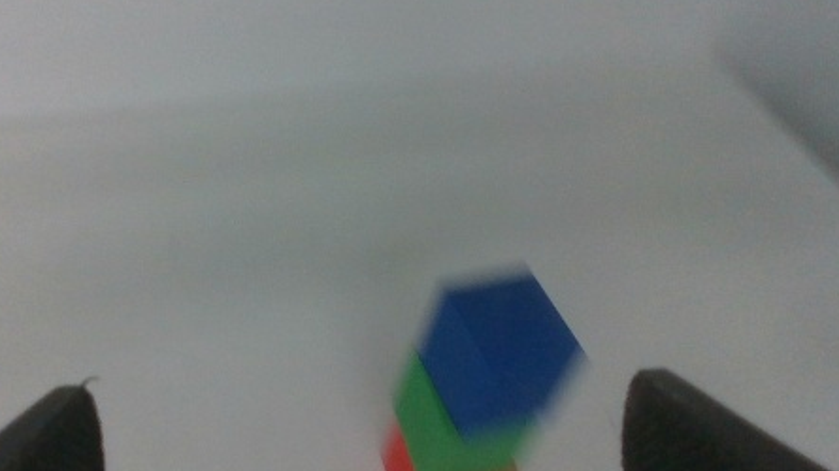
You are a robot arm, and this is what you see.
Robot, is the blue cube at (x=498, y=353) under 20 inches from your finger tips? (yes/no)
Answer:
Yes
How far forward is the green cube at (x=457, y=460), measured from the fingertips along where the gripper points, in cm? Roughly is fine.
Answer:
24 centimeters
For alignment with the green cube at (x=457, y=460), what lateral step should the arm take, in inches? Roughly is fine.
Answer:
Right: 2 inches
